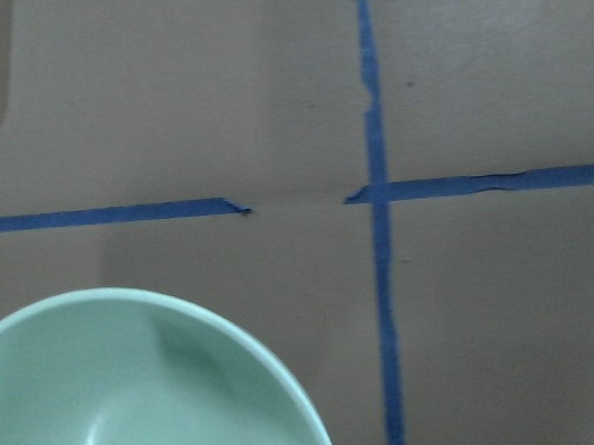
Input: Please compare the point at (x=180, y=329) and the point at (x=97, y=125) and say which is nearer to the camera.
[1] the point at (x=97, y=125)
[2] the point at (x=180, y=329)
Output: 2
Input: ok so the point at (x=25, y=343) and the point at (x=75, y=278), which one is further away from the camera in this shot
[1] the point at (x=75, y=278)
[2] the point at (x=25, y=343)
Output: 1
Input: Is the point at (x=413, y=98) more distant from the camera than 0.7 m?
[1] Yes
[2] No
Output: 2
